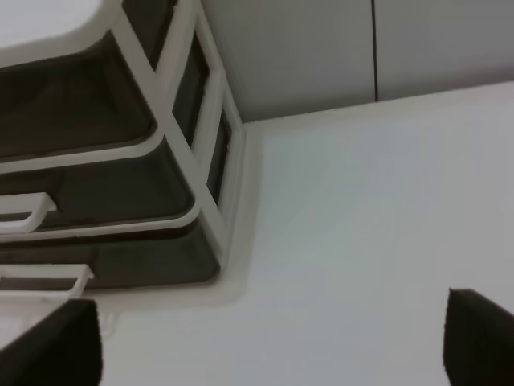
State the distance between the gripper fingertips and the white rectangular handle at (36,204). Use centimeters.
34 cm
